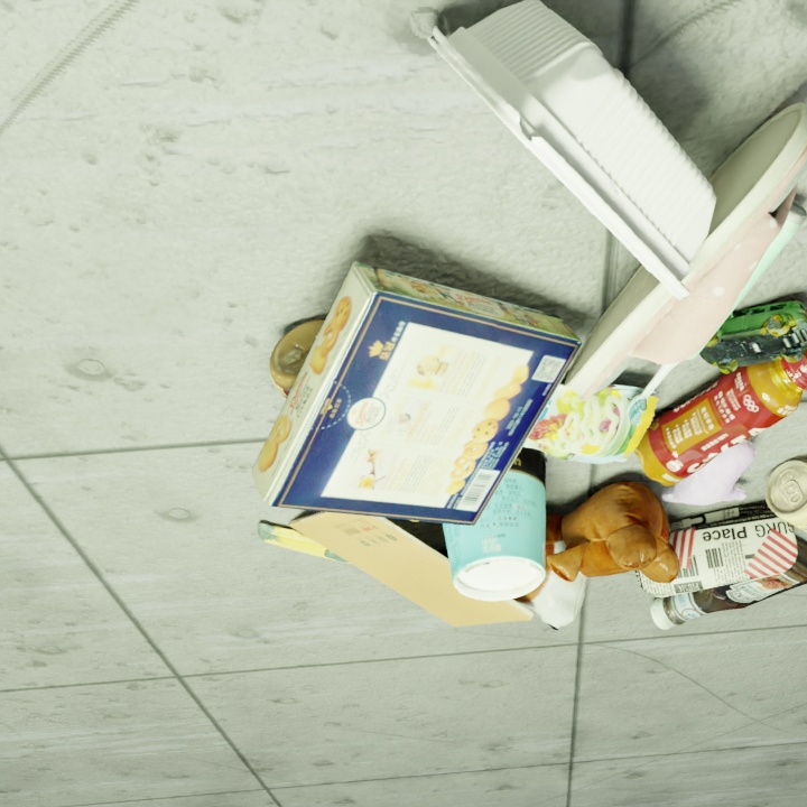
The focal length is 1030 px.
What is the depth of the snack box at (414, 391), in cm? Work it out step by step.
Edges: (259, 493), (578, 338)
Actual size ≈ 25.4 cm
Apparent size = √((578 - 259)² + (493 - 338)²) = 355 px
Depth = focal length × actual size / apparent size = 1030 × 25.4 / 355 = 73.7 cm
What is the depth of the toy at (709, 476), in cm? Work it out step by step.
Edges: (664, 502), (752, 442)
Actual size ≈ 9.7 cm
Apparent size = √((752 - 664)² + (502 - 442)²) = 107 px
Depth = focal length × actual size / apparent size = 1030 × 9.7 / 107 = 93.4 cm
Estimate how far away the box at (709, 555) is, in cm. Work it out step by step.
Edges: (639, 574), (797, 545)
Actual size ≈ 16.1 cm
Apparent size = √((797 - 639)² + (574 - 545)²) = 161 px
Depth = focal length × actual size / apparent size = 1030 × 16.1 / 161 = 103.0 cm
